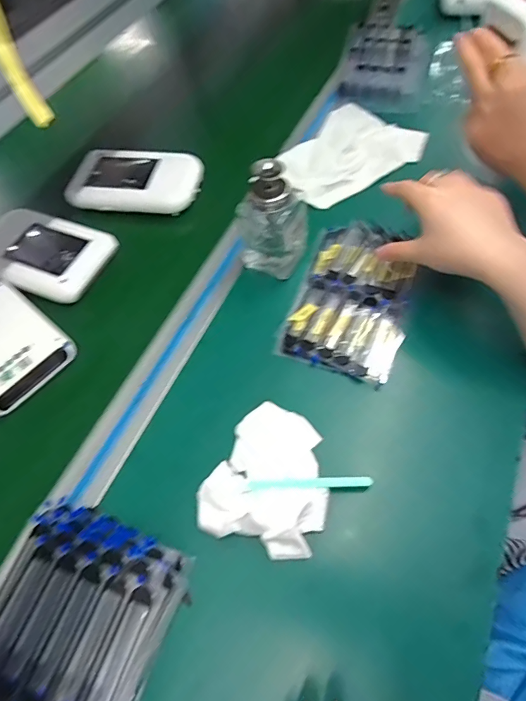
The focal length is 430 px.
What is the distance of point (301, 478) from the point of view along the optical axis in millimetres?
347

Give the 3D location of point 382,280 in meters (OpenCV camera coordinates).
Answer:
(0.120, -0.070, 0.435)

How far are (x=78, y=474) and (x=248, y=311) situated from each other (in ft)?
0.729

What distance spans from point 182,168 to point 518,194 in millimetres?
360

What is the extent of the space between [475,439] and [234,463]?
0.291m

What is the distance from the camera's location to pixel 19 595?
28.1cm

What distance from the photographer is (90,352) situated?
565mm

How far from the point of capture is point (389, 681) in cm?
48.9

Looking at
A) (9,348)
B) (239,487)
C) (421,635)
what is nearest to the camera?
(239,487)

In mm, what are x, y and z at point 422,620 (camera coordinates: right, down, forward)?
(187, 317, 508)

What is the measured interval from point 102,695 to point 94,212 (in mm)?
483

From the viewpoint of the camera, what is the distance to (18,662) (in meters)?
0.263

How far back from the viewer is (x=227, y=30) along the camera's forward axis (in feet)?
2.793

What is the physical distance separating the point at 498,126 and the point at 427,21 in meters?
0.485

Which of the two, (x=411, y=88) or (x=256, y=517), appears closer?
(x=256, y=517)

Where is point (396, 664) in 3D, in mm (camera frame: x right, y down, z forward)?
(153, 360, 496)

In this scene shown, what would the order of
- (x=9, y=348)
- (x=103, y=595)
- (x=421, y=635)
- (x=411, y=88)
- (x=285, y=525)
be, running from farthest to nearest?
(x=411, y=88) > (x=421, y=635) > (x=9, y=348) > (x=285, y=525) > (x=103, y=595)

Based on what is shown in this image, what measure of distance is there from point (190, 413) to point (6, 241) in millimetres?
291

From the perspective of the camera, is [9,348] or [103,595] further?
[9,348]

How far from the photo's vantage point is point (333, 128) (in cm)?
57.1

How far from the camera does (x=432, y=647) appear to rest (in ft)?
1.619

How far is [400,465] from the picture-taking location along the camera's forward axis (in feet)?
1.779
